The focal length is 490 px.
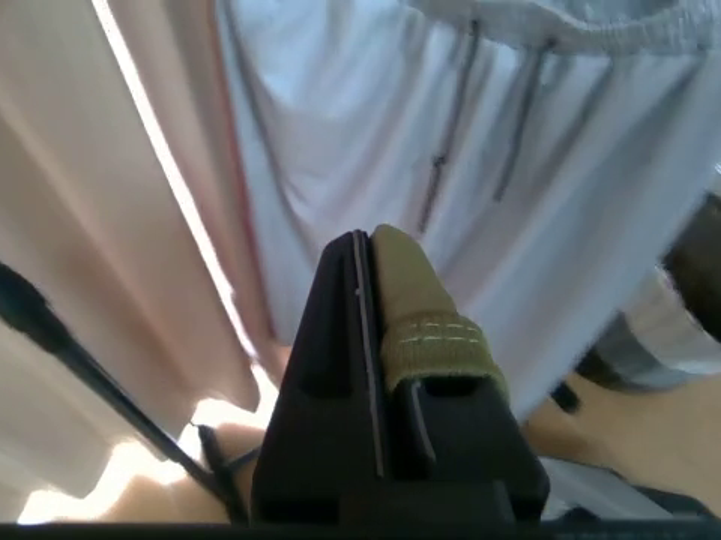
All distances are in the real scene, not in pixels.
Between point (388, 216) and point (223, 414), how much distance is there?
2.376ft

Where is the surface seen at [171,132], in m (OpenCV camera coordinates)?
(-0.181, -0.132, 0.460)

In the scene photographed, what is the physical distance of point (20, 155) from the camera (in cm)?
39.5

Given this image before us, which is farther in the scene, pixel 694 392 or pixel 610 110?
pixel 694 392

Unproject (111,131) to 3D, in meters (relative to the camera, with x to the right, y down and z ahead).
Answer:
(-0.222, -0.124, 0.425)

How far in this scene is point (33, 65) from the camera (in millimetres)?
349

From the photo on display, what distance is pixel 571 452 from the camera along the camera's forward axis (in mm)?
1055

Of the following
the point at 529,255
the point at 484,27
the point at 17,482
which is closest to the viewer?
the point at 484,27

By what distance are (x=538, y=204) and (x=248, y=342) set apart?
2.153 ft

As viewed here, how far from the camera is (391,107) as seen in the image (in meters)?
0.422

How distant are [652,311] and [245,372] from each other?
2.478 feet

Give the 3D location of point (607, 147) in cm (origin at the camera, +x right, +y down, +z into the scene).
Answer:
(17.3, -8.6, 35.4)

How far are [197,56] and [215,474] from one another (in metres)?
0.848

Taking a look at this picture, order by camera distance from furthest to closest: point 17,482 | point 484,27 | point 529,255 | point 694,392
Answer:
point 694,392 → point 17,482 → point 529,255 → point 484,27

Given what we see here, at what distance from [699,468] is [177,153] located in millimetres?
1165

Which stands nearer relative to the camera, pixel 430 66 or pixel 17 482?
pixel 430 66

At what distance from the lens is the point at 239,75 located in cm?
48.5

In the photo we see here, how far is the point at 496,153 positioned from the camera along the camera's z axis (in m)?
0.410

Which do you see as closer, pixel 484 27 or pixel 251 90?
pixel 484 27

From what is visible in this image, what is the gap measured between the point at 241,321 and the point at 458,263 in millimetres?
446

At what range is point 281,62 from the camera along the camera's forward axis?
42.2 centimetres

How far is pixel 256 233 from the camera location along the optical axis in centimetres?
67.4

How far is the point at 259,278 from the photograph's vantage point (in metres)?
0.774
